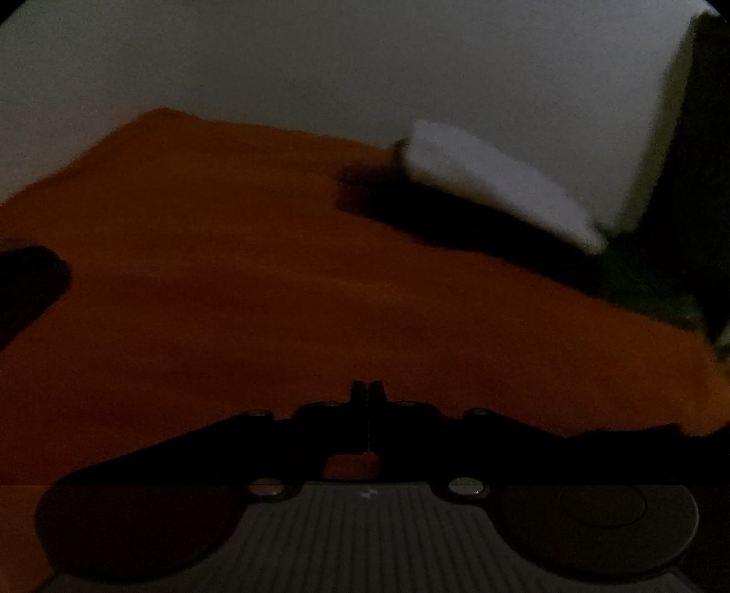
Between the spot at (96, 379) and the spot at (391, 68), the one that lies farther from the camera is the spot at (391, 68).
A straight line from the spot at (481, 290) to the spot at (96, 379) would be 359mm long.
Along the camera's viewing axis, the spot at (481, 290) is 350mm out.
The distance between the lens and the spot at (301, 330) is 246mm.
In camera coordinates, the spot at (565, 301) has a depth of 384mm.
